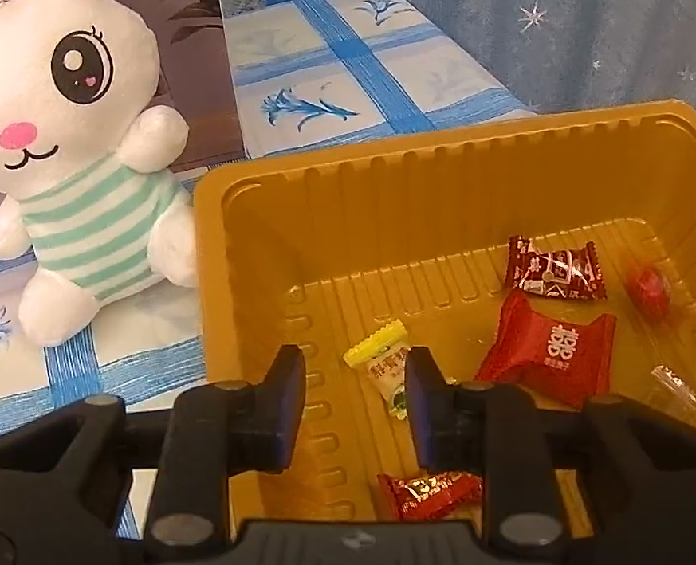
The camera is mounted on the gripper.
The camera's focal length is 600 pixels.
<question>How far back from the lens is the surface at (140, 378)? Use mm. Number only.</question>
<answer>277</answer>
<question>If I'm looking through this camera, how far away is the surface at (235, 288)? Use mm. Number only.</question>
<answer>235</answer>
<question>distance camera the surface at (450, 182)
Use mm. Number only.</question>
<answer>286</answer>
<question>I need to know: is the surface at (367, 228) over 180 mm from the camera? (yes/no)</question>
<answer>yes</answer>
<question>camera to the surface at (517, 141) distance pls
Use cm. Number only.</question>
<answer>27.9</answer>
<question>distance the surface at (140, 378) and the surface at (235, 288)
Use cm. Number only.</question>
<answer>8.4</answer>
